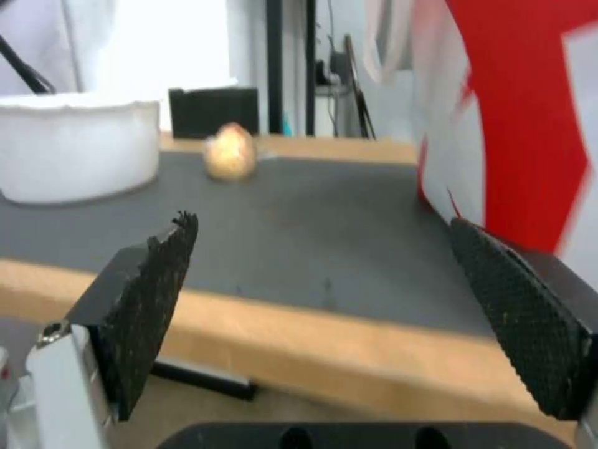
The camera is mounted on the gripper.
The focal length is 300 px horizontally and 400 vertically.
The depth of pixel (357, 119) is 113 inches.
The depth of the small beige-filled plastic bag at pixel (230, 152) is 19 inches.
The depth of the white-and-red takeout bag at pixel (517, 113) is 7 inches.
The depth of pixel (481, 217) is 8 inches.
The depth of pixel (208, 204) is 17 inches.
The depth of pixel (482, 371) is 7 inches.
